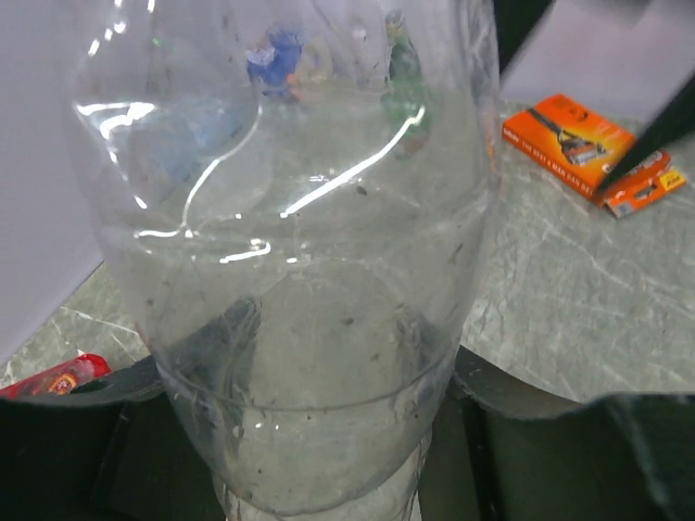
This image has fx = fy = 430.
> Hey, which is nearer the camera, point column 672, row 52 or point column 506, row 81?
Point column 672, row 52
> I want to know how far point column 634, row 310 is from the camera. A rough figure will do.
416 millimetres
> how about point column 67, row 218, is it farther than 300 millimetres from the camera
Yes
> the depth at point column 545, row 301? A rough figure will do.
439 millimetres
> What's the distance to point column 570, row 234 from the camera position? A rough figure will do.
480 millimetres
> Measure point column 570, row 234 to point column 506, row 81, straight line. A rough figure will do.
309 millimetres
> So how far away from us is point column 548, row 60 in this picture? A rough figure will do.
610 millimetres
